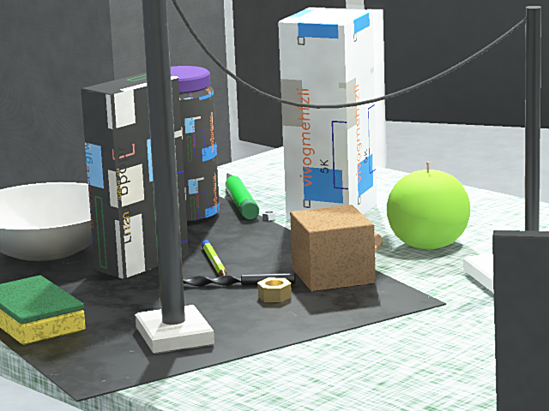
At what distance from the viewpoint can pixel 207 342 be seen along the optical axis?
135.4cm

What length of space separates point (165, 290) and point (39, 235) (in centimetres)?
22.3

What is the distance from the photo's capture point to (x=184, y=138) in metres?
1.641

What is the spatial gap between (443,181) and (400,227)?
59 mm

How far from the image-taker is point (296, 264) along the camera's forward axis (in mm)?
1512

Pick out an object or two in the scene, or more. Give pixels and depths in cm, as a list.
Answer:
- marker [242, 197]: 169.4 cm

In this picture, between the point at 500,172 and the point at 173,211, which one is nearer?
the point at 173,211

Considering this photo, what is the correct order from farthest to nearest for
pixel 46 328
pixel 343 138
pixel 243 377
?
pixel 343 138
pixel 46 328
pixel 243 377

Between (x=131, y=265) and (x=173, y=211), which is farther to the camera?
(x=131, y=265)

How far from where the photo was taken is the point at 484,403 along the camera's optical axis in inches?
48.41

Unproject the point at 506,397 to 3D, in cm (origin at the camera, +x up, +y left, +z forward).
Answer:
(-12.1, -14.6, 103.8)

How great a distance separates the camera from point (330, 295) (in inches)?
57.42

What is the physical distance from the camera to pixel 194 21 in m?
3.104

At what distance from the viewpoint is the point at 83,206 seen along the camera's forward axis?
5.440 ft

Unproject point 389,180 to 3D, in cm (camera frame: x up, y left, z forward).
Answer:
(2.8, -12.6, 180.2)

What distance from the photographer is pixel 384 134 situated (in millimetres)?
2894

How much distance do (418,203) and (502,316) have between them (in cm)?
53.5

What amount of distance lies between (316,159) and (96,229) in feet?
0.806
